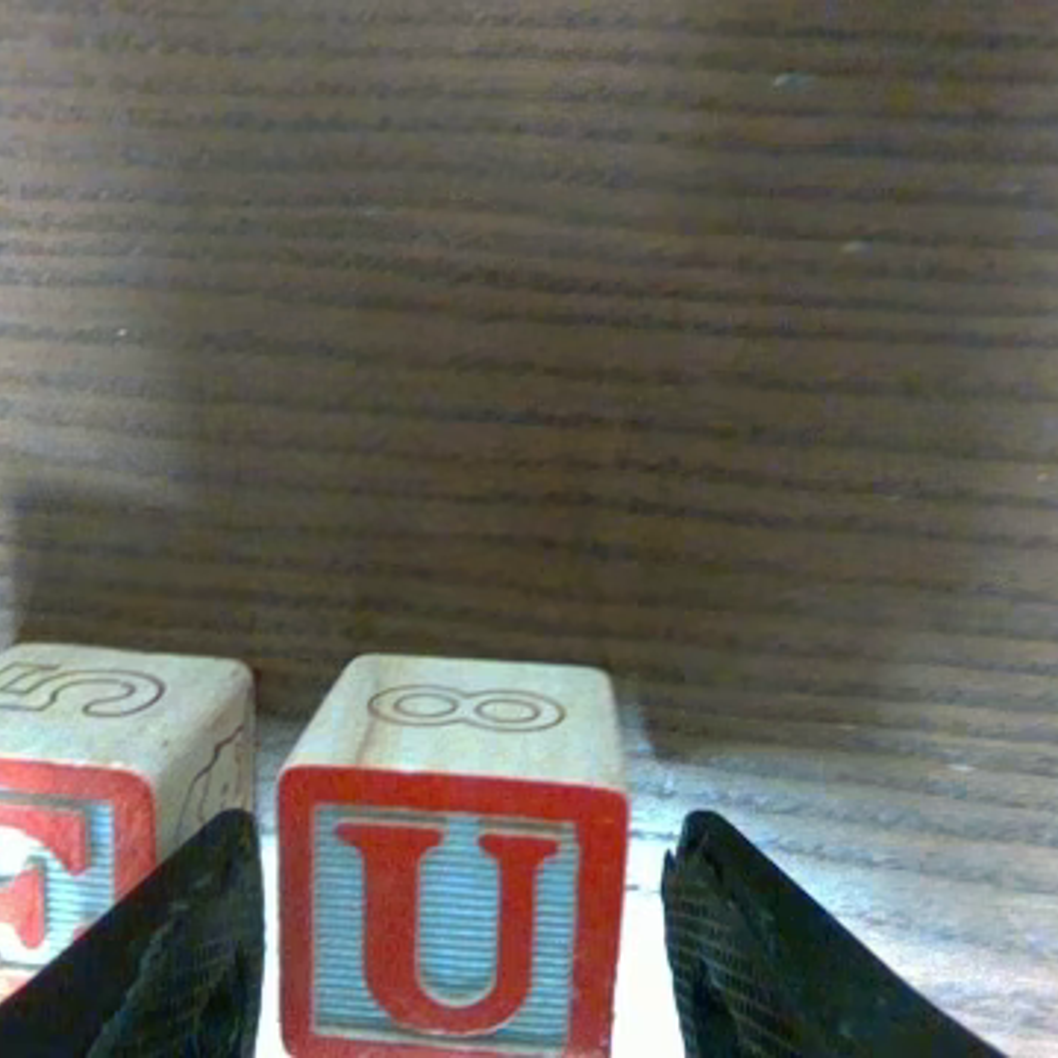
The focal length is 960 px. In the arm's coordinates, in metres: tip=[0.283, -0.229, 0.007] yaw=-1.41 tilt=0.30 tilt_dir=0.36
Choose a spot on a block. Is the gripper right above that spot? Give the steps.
Block: pixel (454, 792)
Where the gripper would land: (447, 866)
Gap right in the image ~ 0.001 m
Gap up in the image ~ 0.014 m
Image right, in the arm's axes = (cos(yaw), sin(yaw)) = (cos(-1.41), sin(-1.41)) = (0.160, -0.987)
Image up, in the arm's axes = (-sin(yaw), cos(yaw)) = (0.987, 0.160)
Move = gap right * image right + gap up * image up = 0.001 * (0.160, -0.987) + 0.014 * (0.987, 0.160) = (0.014, 0.001) m
Target = tip + move = (0.283, -0.229) + (0.014, 0.001) = (0.297, -0.228) m
Distance to move = sqrt(0.014**2 + 0.001**2) = 0.014 m
Lined up (within 0.02 m)? 0.014 < 0.02, so yes
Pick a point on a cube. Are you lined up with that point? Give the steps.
Cube: pixel (27, 789)
Where the gripper would land: (447, 866)
Gap right in the image ~ -0.037 m
Gap up in the image ~ 0.012 m
Image right, in the arm's axes = (cos(yaw), sin(yaw)) = (cos(-1.41), sin(-1.41)) = (0.160, -0.987)
Image up, in the arm's axes = (-sin(yaw), cos(yaw)) = (0.987, 0.160)
Move = gap right * image right + gap up * image up = -0.037 * (0.160, -0.987) + 0.012 * (0.987, 0.160) = (0.006, 0.038) m
Target = tip + move = (0.283, -0.229) + (0.006, 0.038) = (0.289, -0.191) m
Distance to move = sqrt(0.006**2 + 0.038**2) = 0.038 m
Lined up (within 0.02 m)? 0.038 >= 0.02, so no
